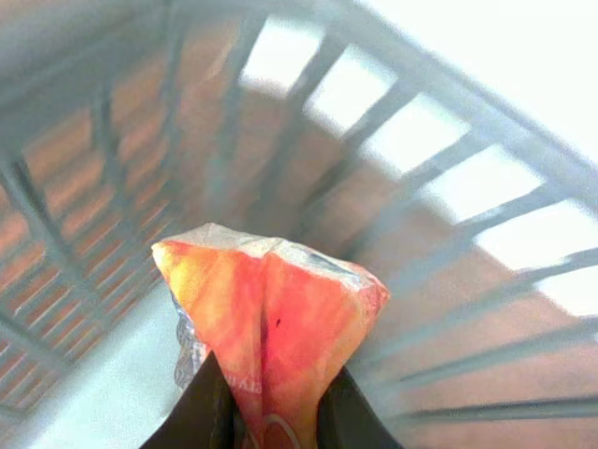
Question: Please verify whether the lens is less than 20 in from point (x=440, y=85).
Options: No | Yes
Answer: Yes

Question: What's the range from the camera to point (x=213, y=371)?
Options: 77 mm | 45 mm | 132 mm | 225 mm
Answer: 77 mm

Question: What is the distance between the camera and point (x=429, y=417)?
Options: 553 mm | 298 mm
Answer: 298 mm

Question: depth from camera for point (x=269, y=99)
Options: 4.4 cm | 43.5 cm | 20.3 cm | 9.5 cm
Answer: 20.3 cm

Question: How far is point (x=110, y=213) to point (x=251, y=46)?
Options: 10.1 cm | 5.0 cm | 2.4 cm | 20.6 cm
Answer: 10.1 cm

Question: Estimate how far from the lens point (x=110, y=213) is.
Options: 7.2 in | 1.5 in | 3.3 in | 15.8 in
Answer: 7.2 in

